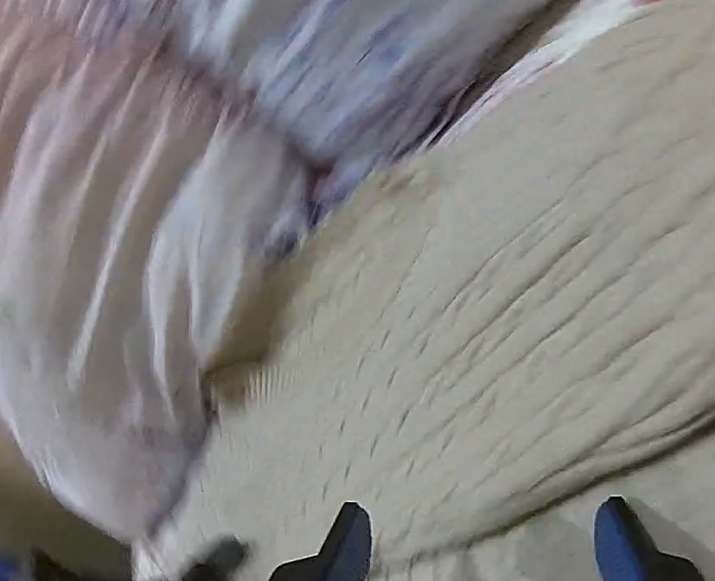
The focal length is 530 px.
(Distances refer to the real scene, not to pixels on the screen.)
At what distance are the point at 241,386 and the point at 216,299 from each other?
61 mm

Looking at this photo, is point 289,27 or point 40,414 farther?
point 40,414

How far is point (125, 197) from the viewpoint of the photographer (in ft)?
1.09

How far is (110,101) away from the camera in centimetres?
31.6

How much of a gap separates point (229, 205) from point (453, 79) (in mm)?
153

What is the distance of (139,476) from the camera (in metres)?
0.46

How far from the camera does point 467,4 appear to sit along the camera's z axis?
9.85 inches

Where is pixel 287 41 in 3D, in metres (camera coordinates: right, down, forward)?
(-0.045, -0.138, 0.273)

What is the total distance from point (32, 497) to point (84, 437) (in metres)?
0.62

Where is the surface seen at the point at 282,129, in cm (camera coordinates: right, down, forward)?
(-4.9, -9.9, 31.7)

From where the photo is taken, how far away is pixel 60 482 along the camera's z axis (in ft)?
1.53

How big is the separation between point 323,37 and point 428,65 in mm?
59

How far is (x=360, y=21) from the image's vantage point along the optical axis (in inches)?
10.22

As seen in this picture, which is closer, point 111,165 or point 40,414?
point 111,165

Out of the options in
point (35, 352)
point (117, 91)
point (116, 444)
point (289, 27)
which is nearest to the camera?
point (289, 27)

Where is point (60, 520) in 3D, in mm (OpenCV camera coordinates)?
(-608, 401, 857)

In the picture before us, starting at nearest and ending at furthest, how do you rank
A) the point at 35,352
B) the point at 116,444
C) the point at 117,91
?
the point at 117,91, the point at 35,352, the point at 116,444

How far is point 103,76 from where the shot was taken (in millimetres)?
313

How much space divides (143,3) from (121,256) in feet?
0.54

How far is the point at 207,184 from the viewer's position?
0.33m

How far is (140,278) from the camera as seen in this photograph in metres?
0.34

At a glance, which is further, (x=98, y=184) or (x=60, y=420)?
(x=60, y=420)

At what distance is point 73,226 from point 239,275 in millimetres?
131
